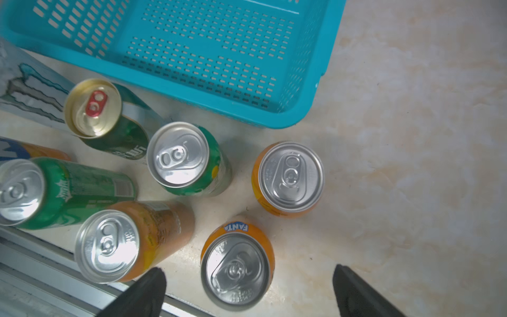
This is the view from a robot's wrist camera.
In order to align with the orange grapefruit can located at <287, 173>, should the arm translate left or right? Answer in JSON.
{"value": "right"}
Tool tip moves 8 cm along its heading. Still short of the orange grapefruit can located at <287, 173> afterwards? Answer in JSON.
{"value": false}
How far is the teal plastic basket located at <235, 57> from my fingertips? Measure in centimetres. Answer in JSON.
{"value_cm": 28.5}
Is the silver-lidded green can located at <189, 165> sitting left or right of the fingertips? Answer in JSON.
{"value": "left"}
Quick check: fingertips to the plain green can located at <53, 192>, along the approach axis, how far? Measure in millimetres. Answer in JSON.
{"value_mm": 69}
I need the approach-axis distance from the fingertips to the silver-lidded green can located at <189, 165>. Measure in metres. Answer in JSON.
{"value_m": 0.073}
